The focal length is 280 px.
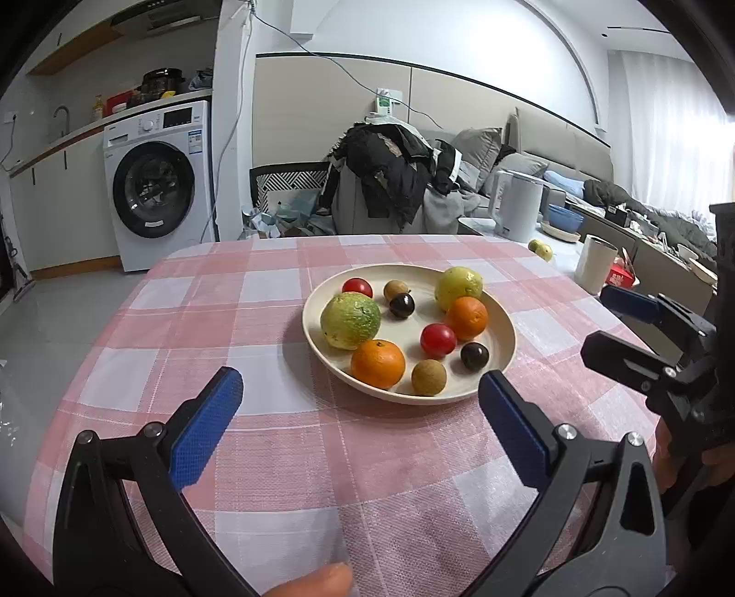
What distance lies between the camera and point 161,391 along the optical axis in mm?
176

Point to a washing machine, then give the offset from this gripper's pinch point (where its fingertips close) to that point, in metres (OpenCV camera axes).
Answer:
[155,193], offset (-1.091, -0.538, 1.035)

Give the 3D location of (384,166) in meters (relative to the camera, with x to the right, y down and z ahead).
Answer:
(0.095, -0.463, 1.016)

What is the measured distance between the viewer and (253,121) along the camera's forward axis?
1.45 metres

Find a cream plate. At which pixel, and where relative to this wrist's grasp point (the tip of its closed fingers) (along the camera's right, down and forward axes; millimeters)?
(408,326), offset (48, 3, 142)

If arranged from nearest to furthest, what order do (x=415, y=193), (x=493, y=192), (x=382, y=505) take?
(x=382, y=505) < (x=493, y=192) < (x=415, y=193)

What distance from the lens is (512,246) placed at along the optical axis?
0.51 m

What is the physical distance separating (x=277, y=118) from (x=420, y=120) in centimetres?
93.7

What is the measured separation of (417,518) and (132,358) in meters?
0.27

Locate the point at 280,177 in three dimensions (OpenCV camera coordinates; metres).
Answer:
(-0.501, -0.699, 1.649)

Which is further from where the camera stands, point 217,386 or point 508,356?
point 508,356

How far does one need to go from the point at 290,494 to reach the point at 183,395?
114 millimetres

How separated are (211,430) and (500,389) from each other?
0.10 metres

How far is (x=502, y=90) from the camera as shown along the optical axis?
1.60 meters

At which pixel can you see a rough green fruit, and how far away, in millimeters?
[350, 320], 212 millimeters

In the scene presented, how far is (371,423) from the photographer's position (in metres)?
0.18

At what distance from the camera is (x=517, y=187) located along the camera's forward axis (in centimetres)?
74.7

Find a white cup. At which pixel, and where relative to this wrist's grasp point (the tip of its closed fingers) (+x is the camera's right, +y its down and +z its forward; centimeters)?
[595, 264], offset (58.0, -9.2, 38.5)

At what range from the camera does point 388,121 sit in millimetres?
1122

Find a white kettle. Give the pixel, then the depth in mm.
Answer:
(519,206), 766 mm

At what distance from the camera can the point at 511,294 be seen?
34.4cm

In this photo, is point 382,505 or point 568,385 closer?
point 382,505
